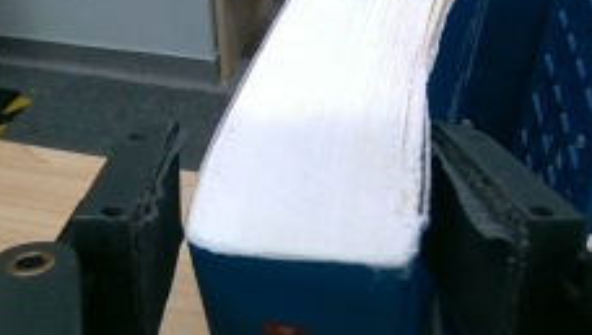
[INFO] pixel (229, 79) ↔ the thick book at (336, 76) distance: 160 cm
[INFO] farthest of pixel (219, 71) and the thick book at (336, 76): Pixel (219, 71)
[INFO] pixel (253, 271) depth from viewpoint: 8 cm
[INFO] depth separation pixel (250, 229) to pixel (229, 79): 158 cm
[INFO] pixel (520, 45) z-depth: 24 cm
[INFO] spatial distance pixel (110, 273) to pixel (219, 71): 158 cm
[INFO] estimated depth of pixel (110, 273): 7 cm
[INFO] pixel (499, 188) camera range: 8 cm
